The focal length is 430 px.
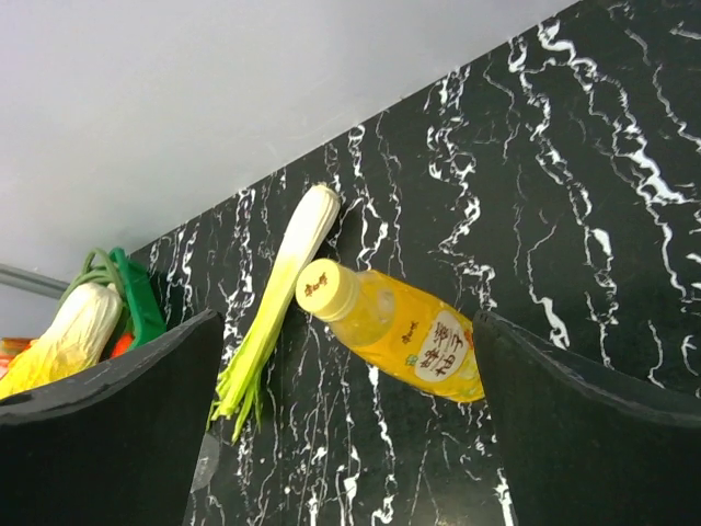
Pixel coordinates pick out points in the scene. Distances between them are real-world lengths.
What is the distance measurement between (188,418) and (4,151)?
68.4 cm

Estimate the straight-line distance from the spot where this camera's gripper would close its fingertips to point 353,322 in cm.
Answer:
8.4

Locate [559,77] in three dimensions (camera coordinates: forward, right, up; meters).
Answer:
(0.443, 0.213, 0.199)

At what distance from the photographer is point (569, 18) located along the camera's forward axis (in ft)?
1.521

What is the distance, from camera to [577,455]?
0.262ft

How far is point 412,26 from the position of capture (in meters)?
0.480

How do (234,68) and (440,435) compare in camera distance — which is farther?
(234,68)

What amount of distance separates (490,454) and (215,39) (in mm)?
504

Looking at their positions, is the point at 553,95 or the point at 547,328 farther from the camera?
the point at 553,95

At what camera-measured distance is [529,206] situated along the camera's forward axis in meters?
0.410

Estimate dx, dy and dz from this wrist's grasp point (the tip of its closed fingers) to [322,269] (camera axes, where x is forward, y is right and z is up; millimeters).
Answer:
(75, -15, 19)

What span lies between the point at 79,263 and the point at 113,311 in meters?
0.306

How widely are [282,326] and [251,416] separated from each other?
11.3 cm

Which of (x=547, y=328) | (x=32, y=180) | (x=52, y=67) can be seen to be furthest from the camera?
(x=32, y=180)

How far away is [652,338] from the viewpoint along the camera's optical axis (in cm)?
31.7

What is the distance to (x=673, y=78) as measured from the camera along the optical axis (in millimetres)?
377

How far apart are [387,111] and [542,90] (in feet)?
0.657

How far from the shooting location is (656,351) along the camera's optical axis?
31.2 centimetres

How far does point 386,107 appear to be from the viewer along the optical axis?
0.577 m

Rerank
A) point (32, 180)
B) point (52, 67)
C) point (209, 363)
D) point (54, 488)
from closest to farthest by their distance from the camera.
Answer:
point (54, 488), point (209, 363), point (52, 67), point (32, 180)

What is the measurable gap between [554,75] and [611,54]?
0.053 m

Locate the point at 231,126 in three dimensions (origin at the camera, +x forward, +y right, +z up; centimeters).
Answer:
(58.7, -16.9, 19.4)

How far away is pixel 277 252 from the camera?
59.4cm

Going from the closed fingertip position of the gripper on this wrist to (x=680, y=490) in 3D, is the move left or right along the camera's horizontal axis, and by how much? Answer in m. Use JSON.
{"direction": "right", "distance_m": 0.046}

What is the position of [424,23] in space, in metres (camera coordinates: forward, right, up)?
(0.478, 0.078, 0.274)

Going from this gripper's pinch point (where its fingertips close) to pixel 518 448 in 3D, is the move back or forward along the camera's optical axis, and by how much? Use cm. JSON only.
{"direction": "back", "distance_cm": 4.0}

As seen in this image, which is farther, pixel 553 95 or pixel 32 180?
pixel 32 180
